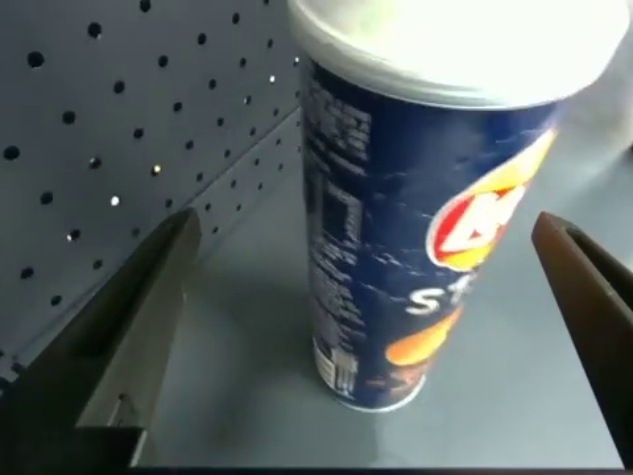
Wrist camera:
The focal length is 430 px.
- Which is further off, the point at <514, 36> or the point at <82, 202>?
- the point at <82, 202>
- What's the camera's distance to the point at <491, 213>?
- about 11.4 cm
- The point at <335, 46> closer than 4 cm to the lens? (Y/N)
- N
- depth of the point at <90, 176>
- about 21.6 cm
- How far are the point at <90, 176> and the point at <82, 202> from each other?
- about 1.4 cm
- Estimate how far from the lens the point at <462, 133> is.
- about 9.0 cm
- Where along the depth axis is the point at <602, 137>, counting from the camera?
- about 38.4 cm
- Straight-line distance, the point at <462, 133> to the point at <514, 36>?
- about 2.1 cm
